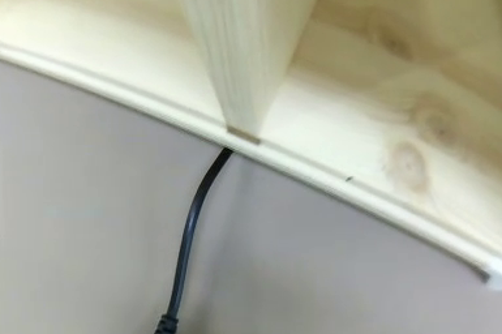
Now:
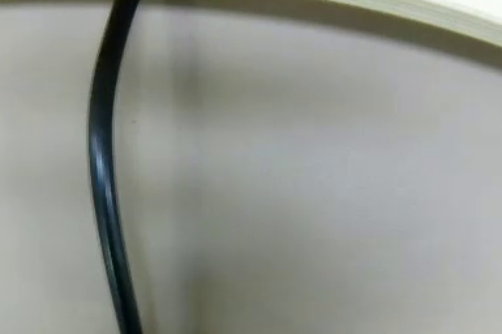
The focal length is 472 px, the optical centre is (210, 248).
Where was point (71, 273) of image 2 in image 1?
[163, 258]
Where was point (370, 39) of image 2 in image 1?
[330, 197]
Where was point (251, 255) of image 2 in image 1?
[247, 276]
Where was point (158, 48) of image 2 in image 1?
[237, 174]
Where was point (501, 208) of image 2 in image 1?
[375, 293]
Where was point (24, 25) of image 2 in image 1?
[181, 140]
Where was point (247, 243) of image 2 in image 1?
[247, 271]
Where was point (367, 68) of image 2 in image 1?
[324, 210]
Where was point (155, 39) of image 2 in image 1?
[237, 170]
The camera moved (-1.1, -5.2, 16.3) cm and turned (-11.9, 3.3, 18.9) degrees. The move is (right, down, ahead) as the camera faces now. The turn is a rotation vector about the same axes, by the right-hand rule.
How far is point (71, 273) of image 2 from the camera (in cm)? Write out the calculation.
Same point in image 1: (163, 258)
Lens distortion: too large to triangulate
Depth ≈ 14.6 cm
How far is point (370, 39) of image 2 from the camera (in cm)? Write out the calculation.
Same point in image 1: (330, 197)
Lens distortion: too large to triangulate
Depth ≈ 12.6 cm
